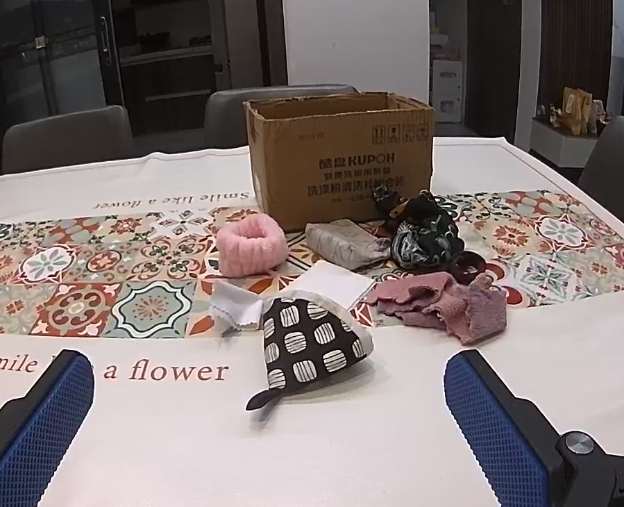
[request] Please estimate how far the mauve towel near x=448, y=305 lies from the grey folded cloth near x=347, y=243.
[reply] Approx. 14.1 cm.
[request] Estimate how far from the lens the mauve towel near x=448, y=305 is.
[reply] Approx. 38.2 cm.
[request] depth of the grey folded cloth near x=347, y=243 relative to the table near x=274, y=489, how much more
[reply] Approx. 21.4 cm.
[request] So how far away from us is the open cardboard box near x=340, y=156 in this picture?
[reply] Approx. 52.1 cm.
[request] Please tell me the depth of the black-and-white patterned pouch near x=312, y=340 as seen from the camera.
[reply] Approx. 33.7 cm.
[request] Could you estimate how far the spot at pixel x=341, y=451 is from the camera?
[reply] Approx. 28.9 cm.
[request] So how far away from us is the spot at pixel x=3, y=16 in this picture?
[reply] Approx. 135.2 cm.
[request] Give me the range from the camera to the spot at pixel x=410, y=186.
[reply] Approx. 56.8 cm.
